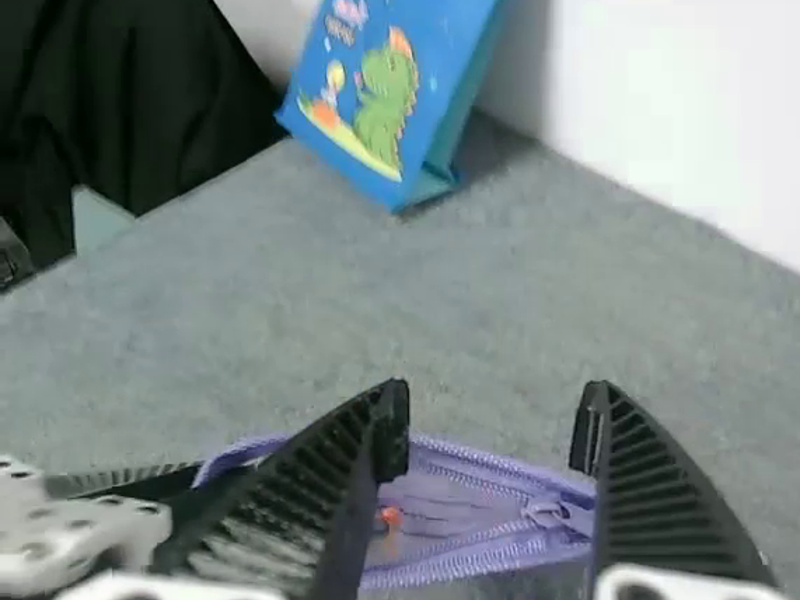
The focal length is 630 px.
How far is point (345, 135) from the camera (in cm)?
56.3
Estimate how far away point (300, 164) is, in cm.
60.4
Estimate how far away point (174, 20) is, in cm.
69.6
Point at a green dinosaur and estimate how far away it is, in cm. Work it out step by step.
Position in the image: (408, 63)
Edge pixels: (378, 156), (395, 38)
Size in the image = sqrt((395 - 378)**2 + (156 - 38)**2) = 119 px
Actual size ~ 9.9 cm
Depth = focal length * actual size / size in the image = 630 * 9.9 / 119 = 52.4 cm
